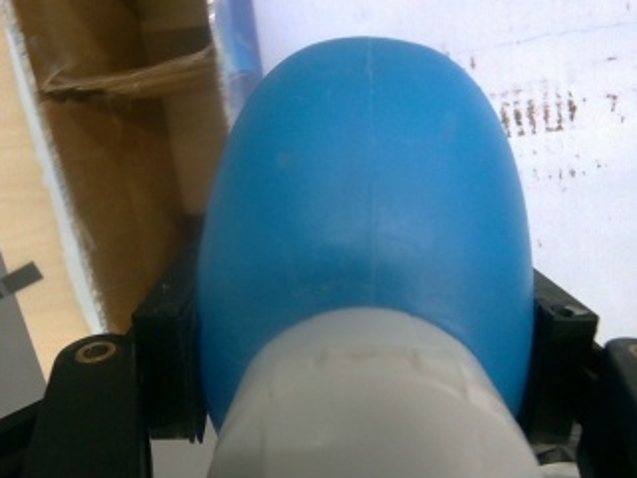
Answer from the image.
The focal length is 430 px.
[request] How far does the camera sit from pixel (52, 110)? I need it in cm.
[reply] The camera is 23.0cm from pixel (52, 110).
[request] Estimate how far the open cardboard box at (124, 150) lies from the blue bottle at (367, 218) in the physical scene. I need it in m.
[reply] About 0.278m.
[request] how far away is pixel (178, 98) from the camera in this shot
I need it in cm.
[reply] Its depth is about 37.4cm.
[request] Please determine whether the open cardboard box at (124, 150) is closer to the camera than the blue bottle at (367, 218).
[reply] No
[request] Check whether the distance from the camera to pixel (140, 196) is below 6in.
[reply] No
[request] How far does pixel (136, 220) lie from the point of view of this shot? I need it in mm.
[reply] The camera is 305mm from pixel (136, 220).
